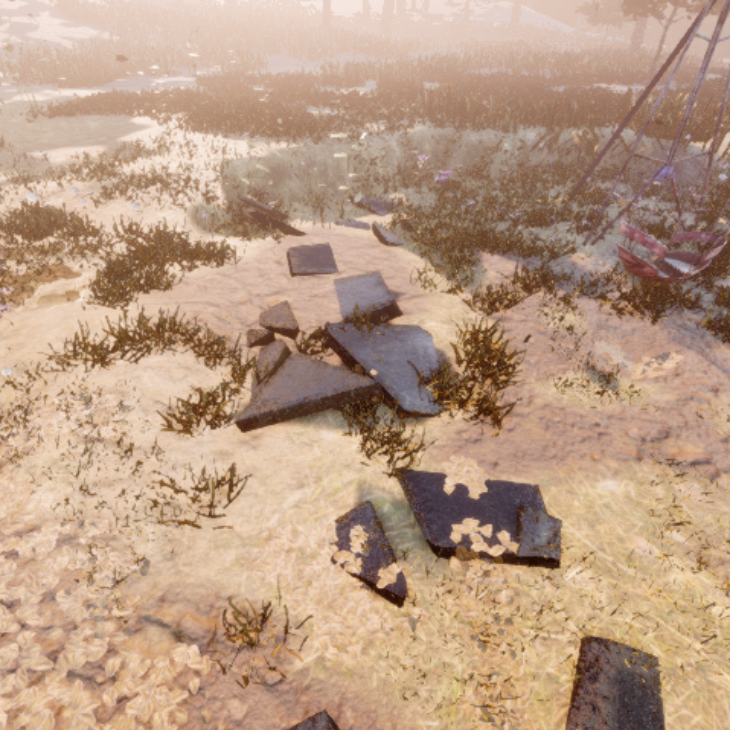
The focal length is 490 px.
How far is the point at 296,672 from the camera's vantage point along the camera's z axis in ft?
13.4

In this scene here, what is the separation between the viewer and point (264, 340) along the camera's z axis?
26.9 ft

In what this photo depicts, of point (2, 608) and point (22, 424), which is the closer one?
point (2, 608)

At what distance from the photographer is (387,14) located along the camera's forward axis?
56897mm

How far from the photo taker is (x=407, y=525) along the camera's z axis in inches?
210

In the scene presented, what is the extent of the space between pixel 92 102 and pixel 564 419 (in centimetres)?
2302

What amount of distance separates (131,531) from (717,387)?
8353 mm

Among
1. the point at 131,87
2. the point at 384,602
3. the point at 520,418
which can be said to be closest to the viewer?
the point at 384,602

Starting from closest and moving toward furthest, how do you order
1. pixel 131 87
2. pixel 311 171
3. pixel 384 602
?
pixel 384 602
pixel 311 171
pixel 131 87

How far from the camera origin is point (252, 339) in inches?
326

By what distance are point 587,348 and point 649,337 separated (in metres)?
1.67

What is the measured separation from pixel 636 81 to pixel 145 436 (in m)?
37.3

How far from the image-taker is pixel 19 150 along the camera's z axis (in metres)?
16.4

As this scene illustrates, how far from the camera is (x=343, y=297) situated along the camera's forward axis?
9633mm

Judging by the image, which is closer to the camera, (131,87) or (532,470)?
(532,470)

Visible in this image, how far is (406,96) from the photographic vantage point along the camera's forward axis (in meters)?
23.3

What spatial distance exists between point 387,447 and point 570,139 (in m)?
15.4

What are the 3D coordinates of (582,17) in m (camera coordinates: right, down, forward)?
(26.89, -42.75, 61.83)

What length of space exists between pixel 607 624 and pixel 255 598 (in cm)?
333

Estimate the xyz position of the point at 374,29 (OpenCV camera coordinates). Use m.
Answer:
(1.19, -43.50, 65.10)

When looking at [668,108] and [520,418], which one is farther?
[668,108]

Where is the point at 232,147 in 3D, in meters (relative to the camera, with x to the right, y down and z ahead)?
(-4.19, -6.86, 15.67)

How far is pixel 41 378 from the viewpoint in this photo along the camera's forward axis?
22.5 ft
